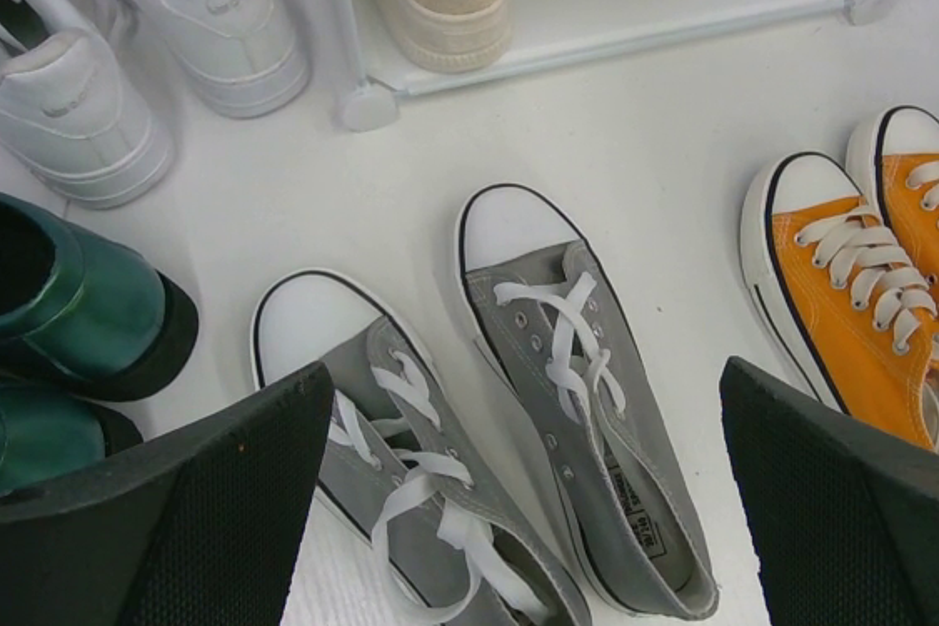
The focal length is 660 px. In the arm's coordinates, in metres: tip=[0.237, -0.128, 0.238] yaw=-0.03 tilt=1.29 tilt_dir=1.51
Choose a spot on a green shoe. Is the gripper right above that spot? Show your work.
Green shoe: at (82, 318)
Spot straight below the gripper: (488, 475)
Offset right in the picture ≈ -0.184 m
Offset up in the picture ≈ 0.064 m
Picture right, in the arm's axes = (cos(yaw), sin(yaw)) = (cos(-0.03), sin(-0.03)) = (1.000, -0.030)
Picture up, in the arm's axes = (-sin(yaw), cos(yaw)) = (0.030, 1.000)
Move = offset right × picture right + offset up × picture up = -0.184 × (1.000, -0.030) + 0.064 × (0.030, 1.000) = (-0.182, 0.070) m
Goal = tip + move = (0.237, -0.128) + (-0.182, 0.070) = (0.055, -0.058) m
Length of the move = √((-0.182)² + 0.070²) = 0.195 m
Lined up (within 0.02 m)? 0.195 ≥ 0.02, so no
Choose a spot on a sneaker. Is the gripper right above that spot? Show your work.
Sneaker: at (843, 297)
Spot straight below the gripper: (488, 475)
Offset right in the picture ≈ 0.205 m
Offset up in the picture ≈ 0.103 m
Picture right, in the arm's axes = (cos(yaw), sin(yaw)) = (cos(-0.03), sin(-0.03)) = (1.000, -0.030)
Picture up, in the arm's axes = (-sin(yaw), cos(yaw)) = (0.030, 1.000)
Move = offset right × picture right + offset up × picture up = 0.205 × (1.000, -0.030) + 0.103 × (0.030, 1.000) = (0.208, 0.097) m
Goal = tip + move = (0.237, -0.128) + (0.208, 0.097) = (0.445, -0.031) m
Length of the move = √(0.208² + 0.097²) = 0.230 m
Lined up (within 0.02 m)? 0.230 ≥ 0.02, so no
